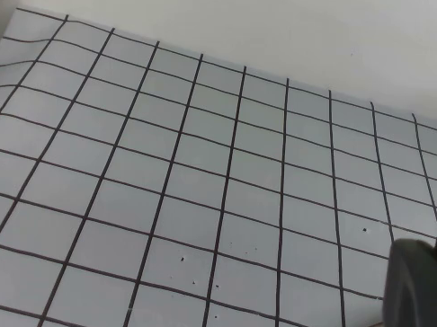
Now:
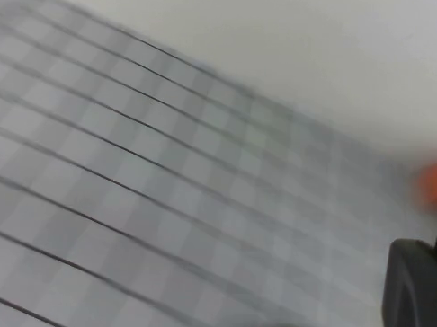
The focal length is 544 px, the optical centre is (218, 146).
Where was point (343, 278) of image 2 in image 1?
hidden
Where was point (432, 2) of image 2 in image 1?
out of view
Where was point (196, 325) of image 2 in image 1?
[290, 326]
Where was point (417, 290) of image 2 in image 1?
on the gripper
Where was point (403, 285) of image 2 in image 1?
on the gripper
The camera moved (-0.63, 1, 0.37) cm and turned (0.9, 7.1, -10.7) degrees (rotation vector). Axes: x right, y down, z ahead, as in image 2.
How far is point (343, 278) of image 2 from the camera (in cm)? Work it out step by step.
Match in image 1: hidden, so can't triangulate
Depth: about 44.9 cm
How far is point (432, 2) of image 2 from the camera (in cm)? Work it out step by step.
Match in image 1: out of view, so can't triangulate
Depth: about 47.8 cm
